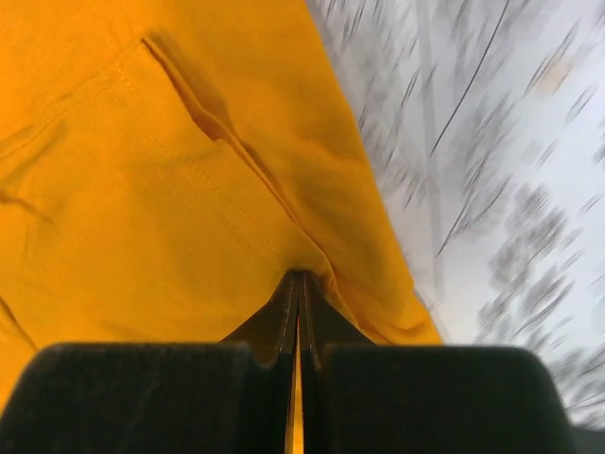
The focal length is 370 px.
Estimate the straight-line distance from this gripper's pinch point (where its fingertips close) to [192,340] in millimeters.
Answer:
55

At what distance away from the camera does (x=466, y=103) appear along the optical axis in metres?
0.118

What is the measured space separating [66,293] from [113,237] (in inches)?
1.43

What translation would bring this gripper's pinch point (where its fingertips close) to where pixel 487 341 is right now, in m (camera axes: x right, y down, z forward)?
(0.086, 0.032, 0.019)

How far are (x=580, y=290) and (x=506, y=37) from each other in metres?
0.110

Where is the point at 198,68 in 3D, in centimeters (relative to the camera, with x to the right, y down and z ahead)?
(-3.1, -4.9, 11.1)

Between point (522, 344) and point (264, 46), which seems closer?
point (264, 46)

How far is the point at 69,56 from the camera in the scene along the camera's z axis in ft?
0.360

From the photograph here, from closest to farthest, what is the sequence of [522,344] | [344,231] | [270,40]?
[270,40]
[344,231]
[522,344]

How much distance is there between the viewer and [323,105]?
0.379 feet

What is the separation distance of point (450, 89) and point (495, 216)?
5.1 cm

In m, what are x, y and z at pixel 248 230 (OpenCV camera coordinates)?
(-0.020, 0.000, 0.135)

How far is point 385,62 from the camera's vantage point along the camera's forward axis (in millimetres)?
112

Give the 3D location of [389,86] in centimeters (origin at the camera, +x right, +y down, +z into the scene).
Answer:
(2.7, -4.5, 11.6)

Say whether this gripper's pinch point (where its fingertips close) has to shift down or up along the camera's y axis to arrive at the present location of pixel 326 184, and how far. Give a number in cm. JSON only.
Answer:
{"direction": "up", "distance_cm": 3.5}

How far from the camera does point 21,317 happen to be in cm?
15.6

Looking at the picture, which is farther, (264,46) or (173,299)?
(173,299)

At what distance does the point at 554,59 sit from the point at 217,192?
11.4 cm

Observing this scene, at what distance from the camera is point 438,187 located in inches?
5.21

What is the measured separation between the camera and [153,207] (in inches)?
5.18

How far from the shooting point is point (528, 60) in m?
0.112

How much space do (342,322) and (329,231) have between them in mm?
49

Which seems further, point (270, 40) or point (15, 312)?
point (15, 312)

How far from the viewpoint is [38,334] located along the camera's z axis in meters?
0.160

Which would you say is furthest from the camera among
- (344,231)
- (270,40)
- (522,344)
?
(522,344)

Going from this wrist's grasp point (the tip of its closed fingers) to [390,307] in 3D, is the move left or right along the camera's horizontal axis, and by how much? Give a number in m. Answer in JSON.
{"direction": "right", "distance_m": 0.036}

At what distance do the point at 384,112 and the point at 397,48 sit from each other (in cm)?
1.9
